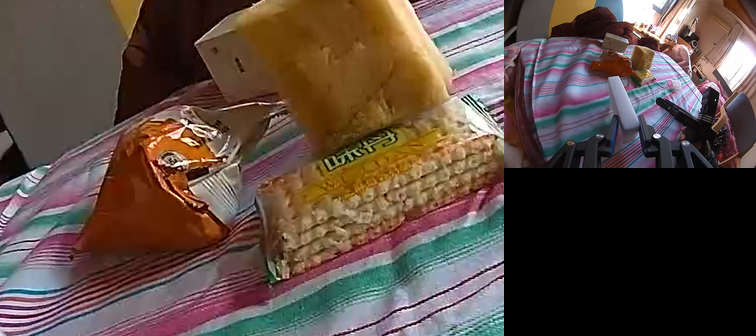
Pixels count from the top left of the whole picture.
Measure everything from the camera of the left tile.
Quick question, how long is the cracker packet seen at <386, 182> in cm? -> Around 9.5 cm long.
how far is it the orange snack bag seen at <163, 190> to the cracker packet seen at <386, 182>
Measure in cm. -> I'd say 9.0 cm.
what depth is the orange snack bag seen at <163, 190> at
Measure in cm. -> It's roughly 20.9 cm from the lens.
